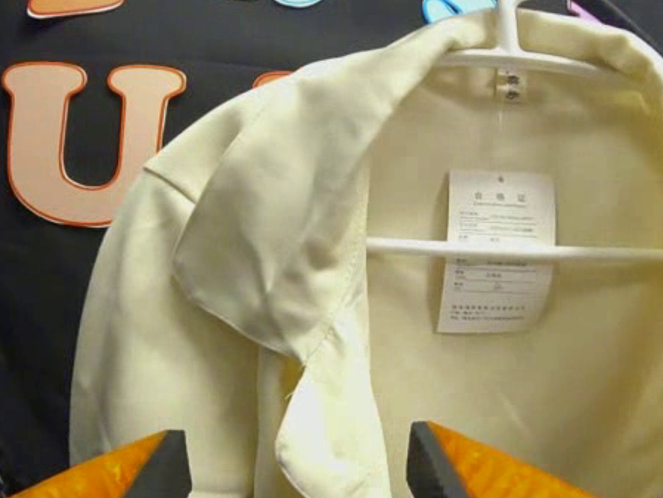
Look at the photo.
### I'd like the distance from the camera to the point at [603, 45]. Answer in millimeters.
163 millimeters.

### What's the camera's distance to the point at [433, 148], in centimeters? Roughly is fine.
21 centimeters.

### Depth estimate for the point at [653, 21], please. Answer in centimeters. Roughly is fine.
106 centimeters.

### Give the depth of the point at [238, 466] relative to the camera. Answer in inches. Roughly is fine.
8 inches.

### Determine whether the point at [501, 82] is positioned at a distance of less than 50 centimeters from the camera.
Yes.

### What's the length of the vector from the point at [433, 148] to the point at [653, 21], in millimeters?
1485 millimeters.

